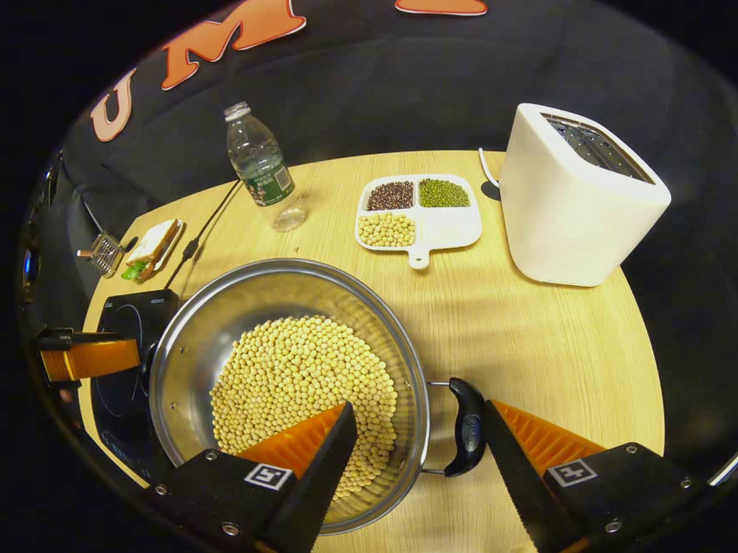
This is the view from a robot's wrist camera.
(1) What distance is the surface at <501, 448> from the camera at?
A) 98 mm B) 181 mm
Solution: A
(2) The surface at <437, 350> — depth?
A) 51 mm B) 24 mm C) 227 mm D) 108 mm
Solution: C
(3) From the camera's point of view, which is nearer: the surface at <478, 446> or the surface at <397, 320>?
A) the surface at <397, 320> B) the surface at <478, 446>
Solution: B
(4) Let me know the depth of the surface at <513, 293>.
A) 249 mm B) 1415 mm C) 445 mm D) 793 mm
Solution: A
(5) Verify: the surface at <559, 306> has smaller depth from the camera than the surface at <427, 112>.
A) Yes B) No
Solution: A
